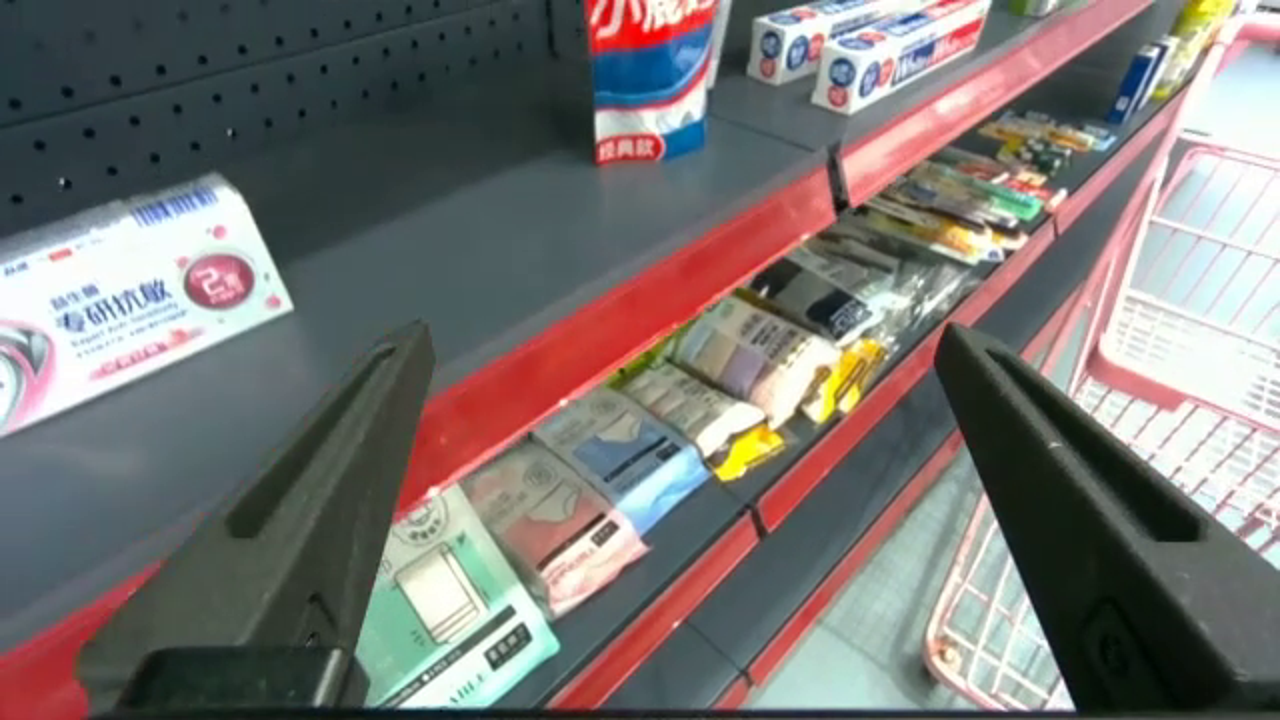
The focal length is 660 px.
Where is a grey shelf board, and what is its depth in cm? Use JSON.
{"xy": [443, 213], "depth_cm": 39.8}
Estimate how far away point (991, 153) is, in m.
1.307
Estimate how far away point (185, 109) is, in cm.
44.1
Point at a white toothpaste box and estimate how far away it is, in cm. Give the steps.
Pixel: (141, 281)
Edge pixels: (81, 215), (147, 372)
Span in pixels = sqrt((147 - 81)^2 + (372 - 215)^2) = 170 px
True span: about 7.1 cm
Distance = focal length * true span / span in pixels = 660 * 7.1 / 170 = 27.6 cm
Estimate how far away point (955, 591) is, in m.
1.071
